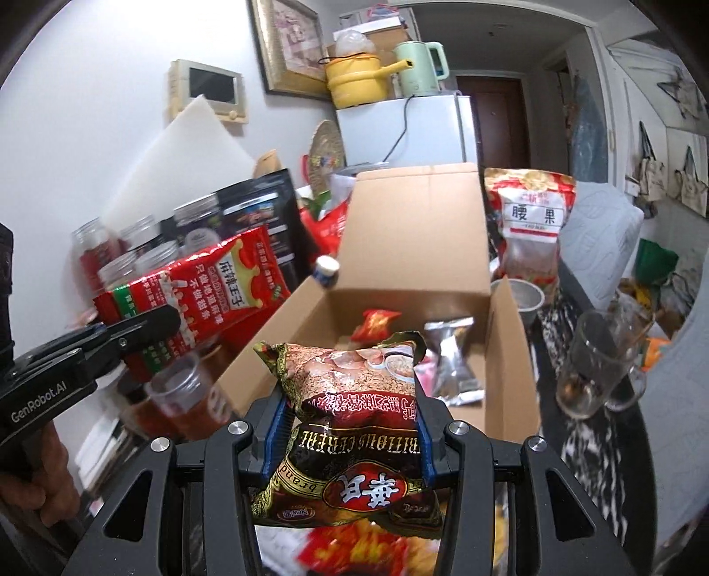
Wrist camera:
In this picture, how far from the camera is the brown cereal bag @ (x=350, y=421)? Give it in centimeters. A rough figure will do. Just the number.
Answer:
7
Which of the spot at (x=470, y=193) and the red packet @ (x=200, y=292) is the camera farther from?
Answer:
spot at (x=470, y=193)
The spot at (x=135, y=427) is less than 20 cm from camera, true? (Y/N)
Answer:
N
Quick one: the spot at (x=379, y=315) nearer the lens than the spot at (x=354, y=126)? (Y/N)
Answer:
Y
